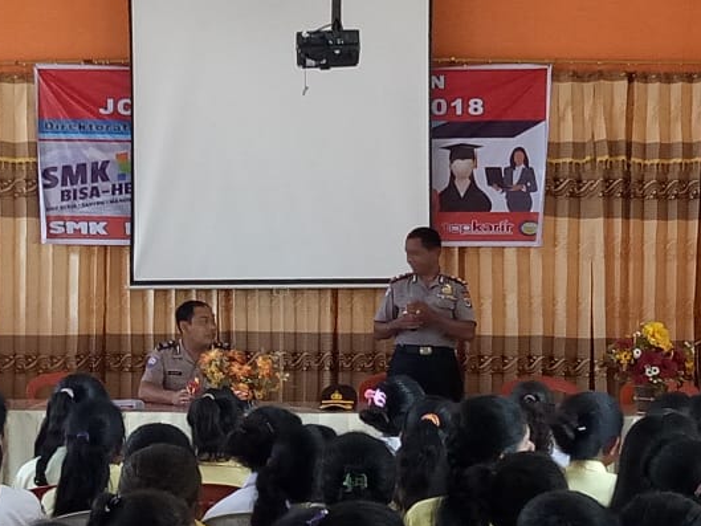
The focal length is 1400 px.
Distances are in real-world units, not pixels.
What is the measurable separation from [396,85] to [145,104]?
1.59 meters

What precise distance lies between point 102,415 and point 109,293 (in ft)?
14.9

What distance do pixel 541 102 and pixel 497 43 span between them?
18.8 inches

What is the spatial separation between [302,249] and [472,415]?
4.61 meters

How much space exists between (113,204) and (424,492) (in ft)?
16.7

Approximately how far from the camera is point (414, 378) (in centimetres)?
776

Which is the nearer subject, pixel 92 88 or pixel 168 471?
pixel 168 471

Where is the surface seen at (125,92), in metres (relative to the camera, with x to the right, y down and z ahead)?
(-1.45, -1.10, 8.98)

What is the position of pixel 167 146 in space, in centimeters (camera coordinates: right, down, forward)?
(-116, -74, 886)

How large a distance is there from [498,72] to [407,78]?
607mm

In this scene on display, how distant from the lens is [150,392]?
7.43m

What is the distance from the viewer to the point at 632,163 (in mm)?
9111

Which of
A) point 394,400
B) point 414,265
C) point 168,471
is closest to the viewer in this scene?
point 168,471

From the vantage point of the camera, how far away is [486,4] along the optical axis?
913cm

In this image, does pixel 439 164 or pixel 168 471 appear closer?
pixel 168 471

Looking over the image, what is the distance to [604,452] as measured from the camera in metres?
5.25

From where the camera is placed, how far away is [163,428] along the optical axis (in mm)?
4355

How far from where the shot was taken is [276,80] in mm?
8893

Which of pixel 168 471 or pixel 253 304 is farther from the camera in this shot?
pixel 253 304

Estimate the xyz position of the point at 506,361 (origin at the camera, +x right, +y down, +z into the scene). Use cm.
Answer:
(100, 63, 909)

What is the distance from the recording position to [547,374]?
9.09 metres

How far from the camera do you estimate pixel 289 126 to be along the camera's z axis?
8.89 metres

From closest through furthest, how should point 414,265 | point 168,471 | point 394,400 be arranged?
point 168,471, point 394,400, point 414,265
